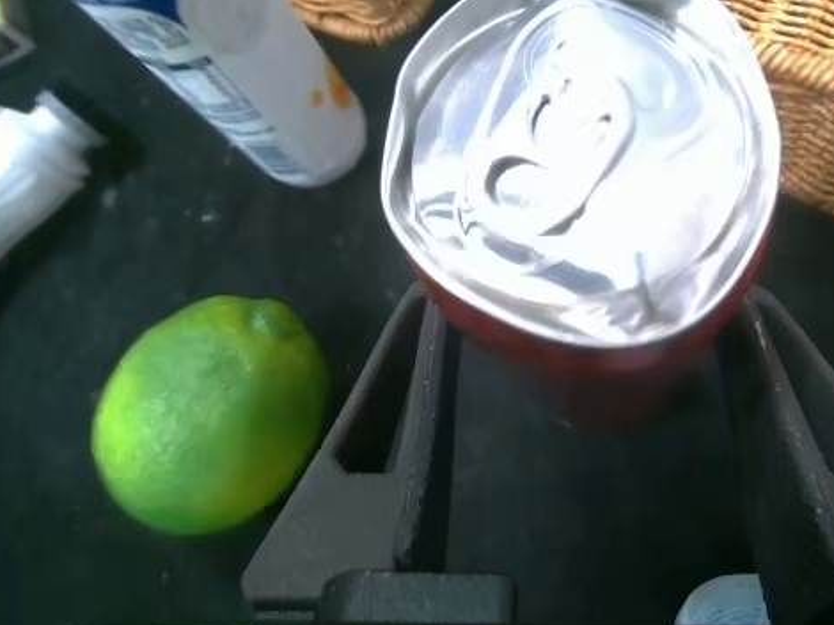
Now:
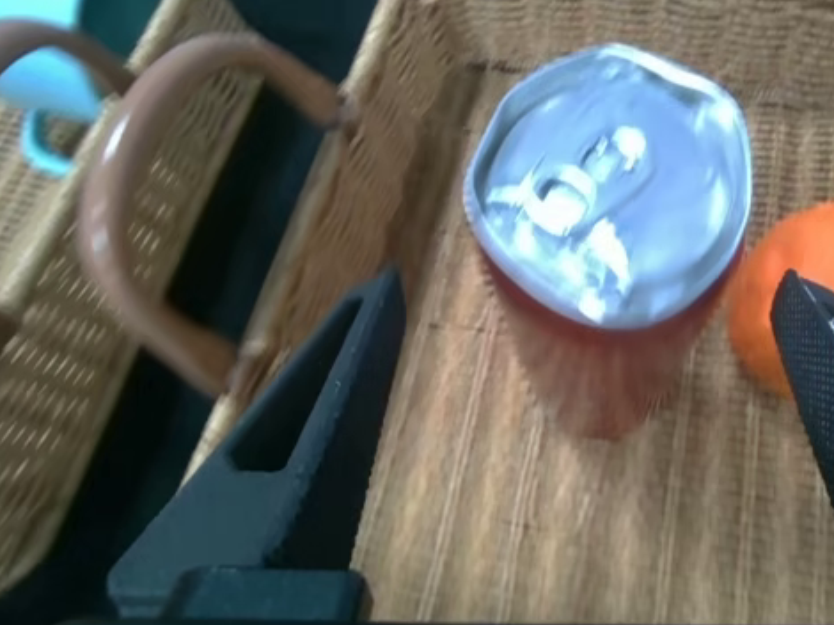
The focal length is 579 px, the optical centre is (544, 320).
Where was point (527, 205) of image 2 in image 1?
moved
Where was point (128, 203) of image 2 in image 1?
out of view
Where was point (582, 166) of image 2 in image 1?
moved
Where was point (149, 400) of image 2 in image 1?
out of view
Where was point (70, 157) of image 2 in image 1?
out of view
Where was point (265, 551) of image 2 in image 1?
on the gripper
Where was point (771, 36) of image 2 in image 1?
out of view
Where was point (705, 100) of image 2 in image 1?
moved
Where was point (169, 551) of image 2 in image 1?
on the gripper
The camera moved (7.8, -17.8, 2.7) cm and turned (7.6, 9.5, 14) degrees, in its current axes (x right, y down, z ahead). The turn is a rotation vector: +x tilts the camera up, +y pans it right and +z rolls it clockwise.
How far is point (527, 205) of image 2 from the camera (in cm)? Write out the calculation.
Same point in image 1: it moved, so can't triangulate
Depth by eye ≈ 10.5 cm
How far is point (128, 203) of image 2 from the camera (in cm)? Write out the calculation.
Same point in image 1: out of view, so can't triangulate
Depth by eye ≈ 15.2 cm
